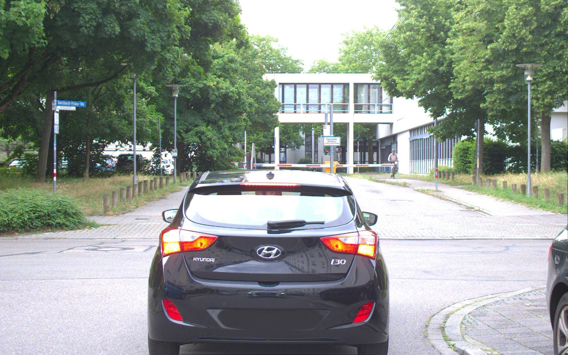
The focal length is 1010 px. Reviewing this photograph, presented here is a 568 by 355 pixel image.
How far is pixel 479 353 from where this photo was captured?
8049mm

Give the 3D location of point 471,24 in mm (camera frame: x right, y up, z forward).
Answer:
(8060, 6298, 43162)

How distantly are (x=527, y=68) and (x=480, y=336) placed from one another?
1284 inches

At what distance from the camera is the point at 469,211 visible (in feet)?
92.0

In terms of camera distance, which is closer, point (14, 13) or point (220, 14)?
point (14, 13)

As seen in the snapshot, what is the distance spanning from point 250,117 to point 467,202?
2774cm

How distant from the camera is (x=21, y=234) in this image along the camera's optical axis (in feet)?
70.0

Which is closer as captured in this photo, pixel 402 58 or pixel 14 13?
pixel 14 13

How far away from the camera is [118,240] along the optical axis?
20.6 metres

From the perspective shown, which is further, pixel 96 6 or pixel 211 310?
pixel 96 6

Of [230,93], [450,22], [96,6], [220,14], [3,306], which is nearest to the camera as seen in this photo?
[3,306]

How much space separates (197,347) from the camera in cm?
697

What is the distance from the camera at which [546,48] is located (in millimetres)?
39500

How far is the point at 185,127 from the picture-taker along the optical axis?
178ft

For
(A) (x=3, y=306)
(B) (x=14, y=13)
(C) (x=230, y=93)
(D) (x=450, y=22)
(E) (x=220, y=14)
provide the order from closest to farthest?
1. (A) (x=3, y=306)
2. (B) (x=14, y=13)
3. (E) (x=220, y=14)
4. (D) (x=450, y=22)
5. (C) (x=230, y=93)

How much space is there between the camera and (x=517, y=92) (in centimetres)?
4019

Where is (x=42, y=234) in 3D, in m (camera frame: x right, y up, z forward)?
(-5.06, -1.27, 21.41)

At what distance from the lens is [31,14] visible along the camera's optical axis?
2395 centimetres

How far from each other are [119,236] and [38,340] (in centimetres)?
1239

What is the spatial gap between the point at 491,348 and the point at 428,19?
38428mm

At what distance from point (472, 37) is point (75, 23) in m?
19.5

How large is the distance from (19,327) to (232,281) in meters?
3.45

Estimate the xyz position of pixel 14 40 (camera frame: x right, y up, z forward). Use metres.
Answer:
(-6.54, 3.23, 24.74)
